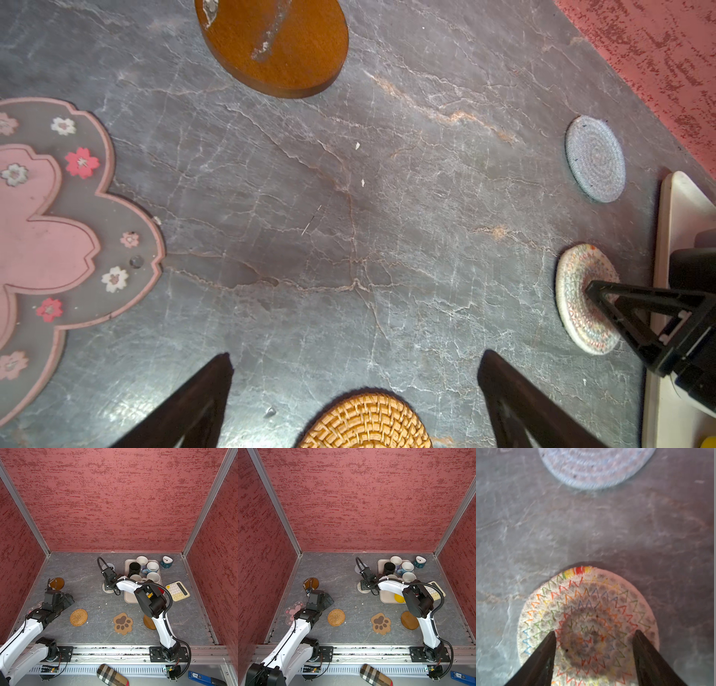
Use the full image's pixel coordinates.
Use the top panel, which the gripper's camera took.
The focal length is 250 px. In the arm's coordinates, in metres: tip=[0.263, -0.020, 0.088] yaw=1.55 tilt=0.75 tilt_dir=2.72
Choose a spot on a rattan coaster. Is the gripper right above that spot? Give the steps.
Rattan coaster: at (366, 420)
Spot straight below the gripper: (310, 330)
Gap right in the picture: about 0.037 m
Gap up in the picture: about -0.054 m
Picture right, in the arm's axes = (cos(yaw), sin(yaw)) = (cos(1.55), sin(1.55)) = (0.021, 1.000)
Picture up, in the arm's axes = (-sin(yaw), cos(yaw)) = (-1.000, 0.021)
Move = gap right * picture right + gap up * picture up = 0.037 * (0.021, 1.000) + (-0.054) * (-1.000, 0.021) = (0.055, 0.036) m
Target = tip + move = (0.263, -0.020) + (0.055, 0.036) = (0.318, 0.016) m
Distance to move = sqrt(0.055^2 + 0.036^2) = 0.066 m
Lined up (within 0.02 m)? 0.066 >= 0.02, so no
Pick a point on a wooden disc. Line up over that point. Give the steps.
Wooden disc: at (271, 42)
Spot straight below the gripper: (310, 330)
Gap right in the picture: about -0.038 m
Gap up in the picture: about 0.188 m
Picture right, in the arm's axes = (cos(yaw), sin(yaw)) = (cos(1.55), sin(1.55)) = (0.021, 1.000)
Picture up, in the arm's axes = (-sin(yaw), cos(yaw)) = (-1.000, 0.021)
Move = gap right * picture right + gap up * picture up = -0.038 * (0.021, 1.000) + 0.188 * (-1.000, 0.021) = (-0.189, -0.034) m
Target = tip + move = (0.263, -0.020) + (-0.189, -0.034) = (0.074, -0.054) m
Distance to move = sqrt((-0.189)^2 + (-0.034)^2) = 0.192 m
Lined up before moving (within 0.02 m)? 0.192 >= 0.02, so no
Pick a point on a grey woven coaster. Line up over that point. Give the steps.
Grey woven coaster: at (595, 158)
Spot straight below the gripper: (310, 330)
Gap right in the picture: about 0.342 m
Gap up in the picture: about 0.166 m
Picture right, in the arm's axes = (cos(yaw), sin(yaw)) = (cos(1.55), sin(1.55)) = (0.021, 1.000)
Picture up, in the arm's axes = (-sin(yaw), cos(yaw)) = (-1.000, 0.021)
Move = gap right * picture right + gap up * picture up = 0.342 * (0.021, 1.000) + 0.166 * (-1.000, 0.021) = (-0.159, 0.345) m
Target = tip + move = (0.263, -0.020) + (-0.159, 0.345) = (0.104, 0.325) m
Distance to move = sqrt((-0.159)^2 + 0.345^2) = 0.380 m
Lined up before moving (within 0.02 m)? 0.380 >= 0.02, so no
